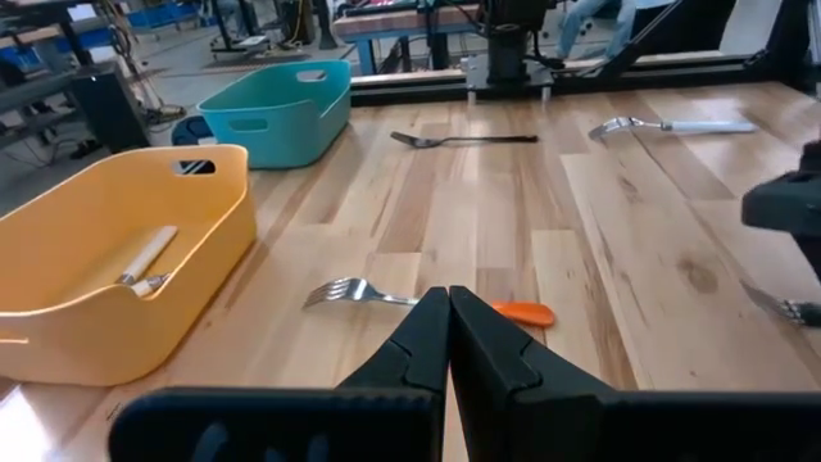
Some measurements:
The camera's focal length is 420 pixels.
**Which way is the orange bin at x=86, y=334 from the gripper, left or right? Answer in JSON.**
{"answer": "left"}

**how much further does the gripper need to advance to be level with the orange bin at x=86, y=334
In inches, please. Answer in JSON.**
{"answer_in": 3.7}

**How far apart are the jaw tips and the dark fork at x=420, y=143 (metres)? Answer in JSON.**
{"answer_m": 0.431}

